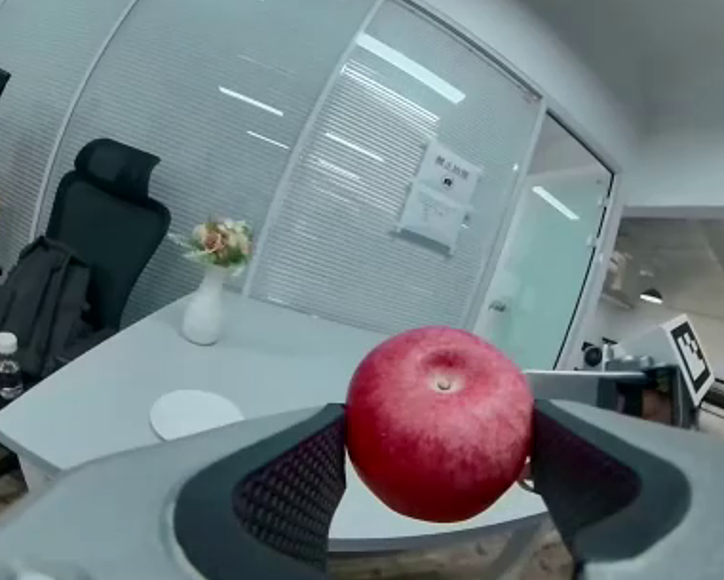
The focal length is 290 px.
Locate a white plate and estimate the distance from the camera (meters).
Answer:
(198,415), 0.478 meters

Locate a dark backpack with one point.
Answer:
[33, 312]

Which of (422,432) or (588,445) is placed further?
(422,432)

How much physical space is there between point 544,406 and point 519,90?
195.5 cm

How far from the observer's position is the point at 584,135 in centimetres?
143.3

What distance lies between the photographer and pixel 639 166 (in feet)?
5.00

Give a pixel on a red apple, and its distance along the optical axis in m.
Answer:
(438,409), 0.078 m

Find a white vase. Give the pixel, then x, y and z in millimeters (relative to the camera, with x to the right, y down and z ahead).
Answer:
(202, 312), at (-397, 59, 715)

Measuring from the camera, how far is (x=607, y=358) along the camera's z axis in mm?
187

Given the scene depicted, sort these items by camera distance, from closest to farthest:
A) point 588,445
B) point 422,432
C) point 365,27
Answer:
point 588,445 → point 422,432 → point 365,27

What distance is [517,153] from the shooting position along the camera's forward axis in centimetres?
138.4

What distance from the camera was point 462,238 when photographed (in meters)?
1.42

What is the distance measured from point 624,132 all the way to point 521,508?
2.77 meters

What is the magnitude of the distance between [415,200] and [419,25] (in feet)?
3.22

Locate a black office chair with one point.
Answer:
(103, 213)

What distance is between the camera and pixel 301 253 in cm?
129.4

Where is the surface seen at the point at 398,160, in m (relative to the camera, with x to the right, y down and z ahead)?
(0.150, -0.616, 1.286)

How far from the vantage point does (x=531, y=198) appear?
1.50 metres

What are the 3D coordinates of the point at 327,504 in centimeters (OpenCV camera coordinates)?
(-1.4, 6.6, 8.2)

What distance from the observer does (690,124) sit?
1.09 m

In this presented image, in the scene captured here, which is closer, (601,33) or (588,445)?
(588,445)

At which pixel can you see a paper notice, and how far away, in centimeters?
(441, 198), 135.5 centimeters

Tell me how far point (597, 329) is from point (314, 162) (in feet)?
17.78
